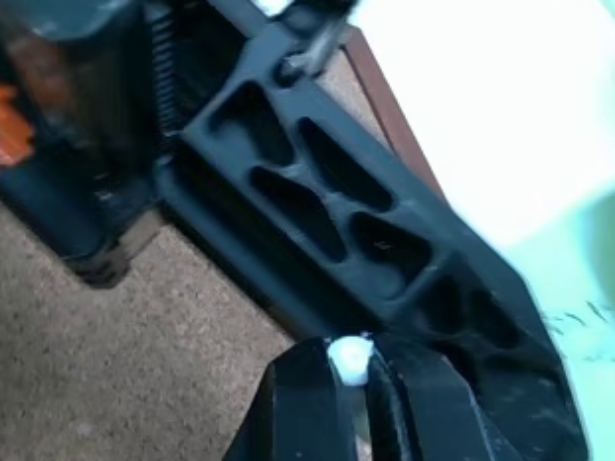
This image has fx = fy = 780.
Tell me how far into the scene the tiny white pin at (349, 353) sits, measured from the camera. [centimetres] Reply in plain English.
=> The tiny white pin at (349, 353) is at a depth of 9.0 centimetres.
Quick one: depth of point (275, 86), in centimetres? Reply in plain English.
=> The camera is separated from point (275, 86) by 11.1 centimetres.
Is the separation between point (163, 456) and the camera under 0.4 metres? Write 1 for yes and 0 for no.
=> 1
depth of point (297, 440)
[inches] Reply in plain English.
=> The range from the camera to point (297, 440) is 2.8 inches.
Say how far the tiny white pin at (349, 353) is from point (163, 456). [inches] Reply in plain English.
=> A string stretched from the tiny white pin at (349, 353) to point (163, 456) would measure 4.4 inches.
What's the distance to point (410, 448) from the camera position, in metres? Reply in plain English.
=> Point (410, 448) lies at roughly 0.072 metres from the camera.
